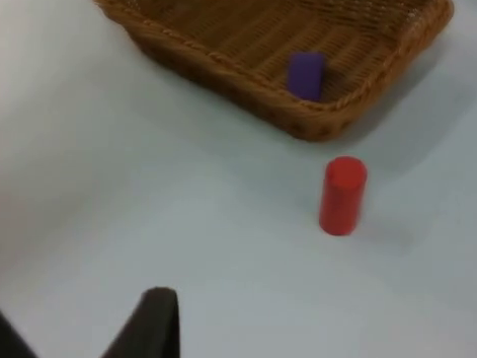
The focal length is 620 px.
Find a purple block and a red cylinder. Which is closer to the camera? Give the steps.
Purple block: pixel (306, 74), depth: about 53.2 cm
Red cylinder: pixel (342, 196), depth: about 42.4 cm
Comparison: 42.4 < 53.2
Closer to the camera: red cylinder
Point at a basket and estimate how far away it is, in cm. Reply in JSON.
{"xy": [197, 58], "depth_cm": 51.9}
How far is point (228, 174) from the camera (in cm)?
51.0
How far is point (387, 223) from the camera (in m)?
0.468
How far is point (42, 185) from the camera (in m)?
0.517
